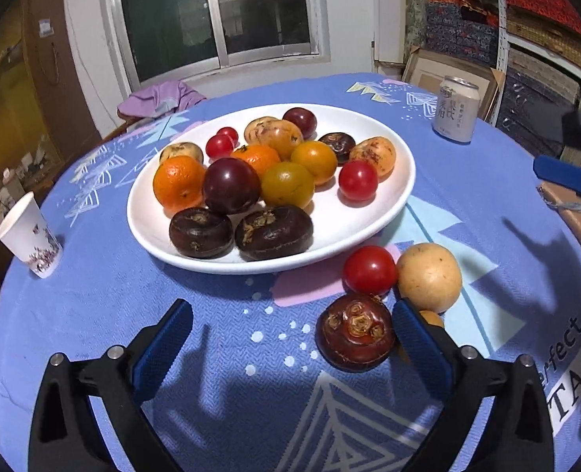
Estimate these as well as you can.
| the plate at (389,211) depth (from camera) | 5.2 in |
| estimated depth of the tablecloth at (224,388) | 4.3 in |
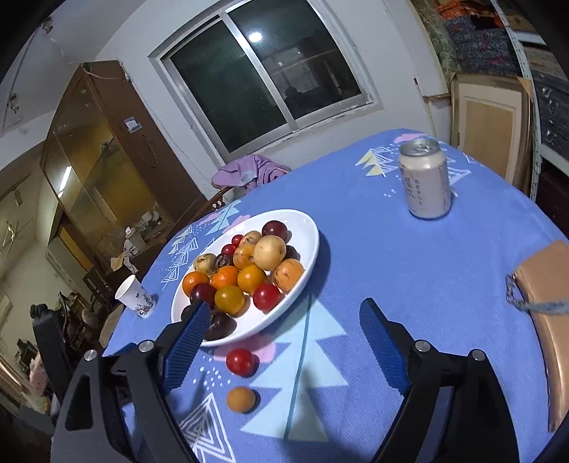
| the drink can at (425,181) depth (from camera) | 8.1 in |
| estimated depth of the spot at pixel (310,340) | 8.0 in |
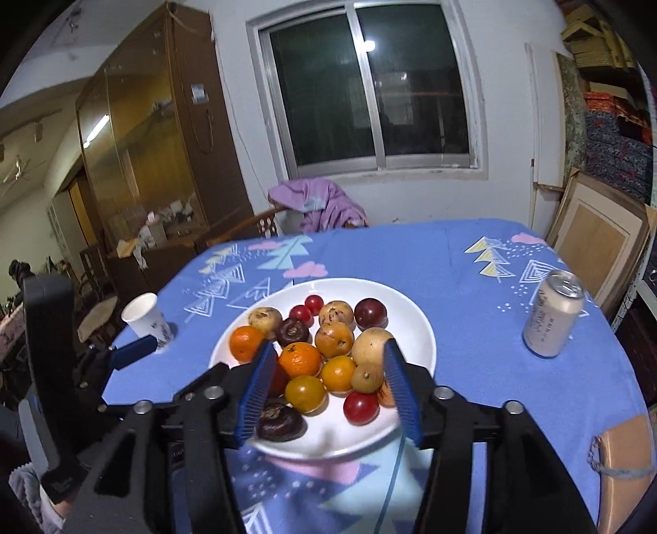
| the spot at pixel (271,183) depth (from camera) | 54.5 in |
| estimated depth of the heaped fruits at (338,374) | 8.9 in |
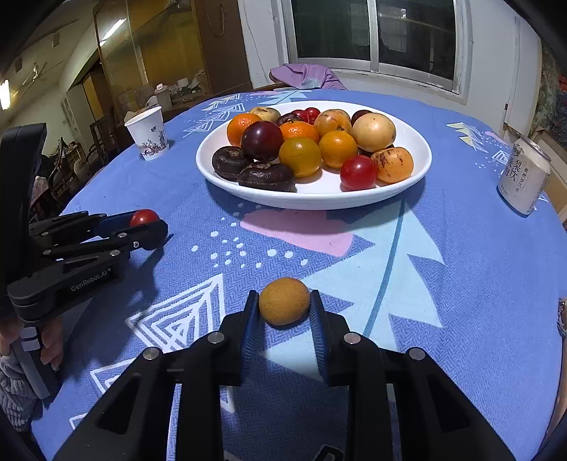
| the spot at pixel (208,253) depth (from camera) | 6.4 in |
| estimated depth of the spot at pixel (448,188) | 7.4 in |
